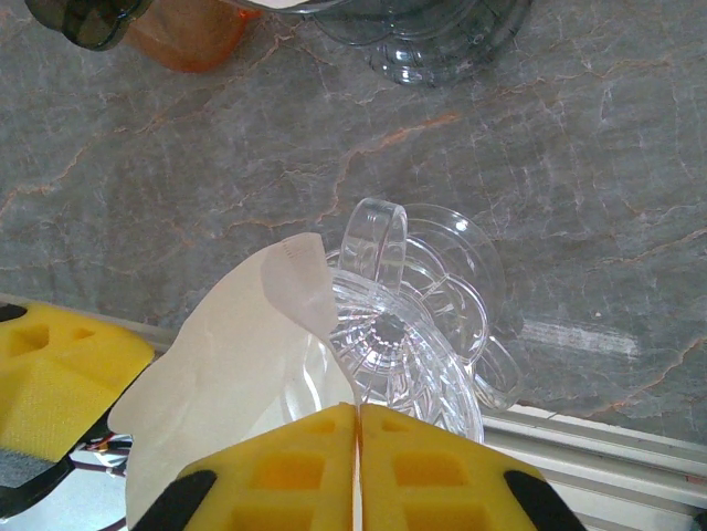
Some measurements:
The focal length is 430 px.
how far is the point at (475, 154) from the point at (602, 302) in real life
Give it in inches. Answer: approx 4.8 inches
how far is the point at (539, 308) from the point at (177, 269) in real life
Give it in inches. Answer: approx 11.6 inches
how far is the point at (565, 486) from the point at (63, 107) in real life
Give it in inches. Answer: approx 20.1 inches
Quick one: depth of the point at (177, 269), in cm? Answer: The point at (177, 269) sits about 37.9 centimetres away.
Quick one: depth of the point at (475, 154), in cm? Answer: Close to 27.1 centimetres.
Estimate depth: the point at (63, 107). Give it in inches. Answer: Close to 14.9 inches.
